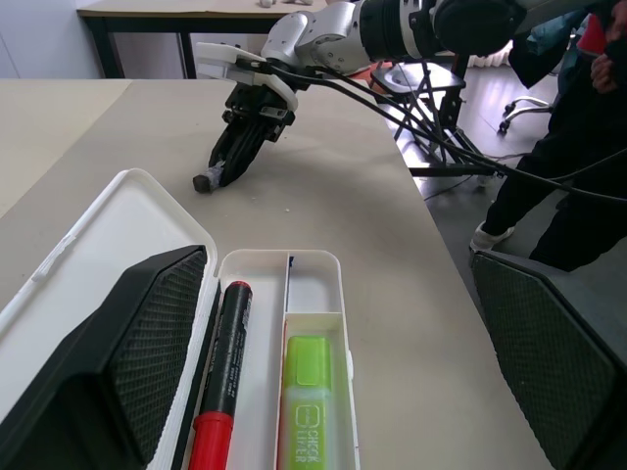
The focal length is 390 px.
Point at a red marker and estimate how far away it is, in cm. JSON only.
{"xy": [214, 421], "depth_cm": 17.7}
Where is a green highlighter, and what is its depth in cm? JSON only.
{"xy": [308, 399], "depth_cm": 18.6}
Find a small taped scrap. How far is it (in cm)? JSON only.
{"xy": [208, 181], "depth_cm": 35.0}
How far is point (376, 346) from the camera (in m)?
0.225
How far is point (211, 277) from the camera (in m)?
0.250
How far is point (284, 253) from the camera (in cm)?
26.9
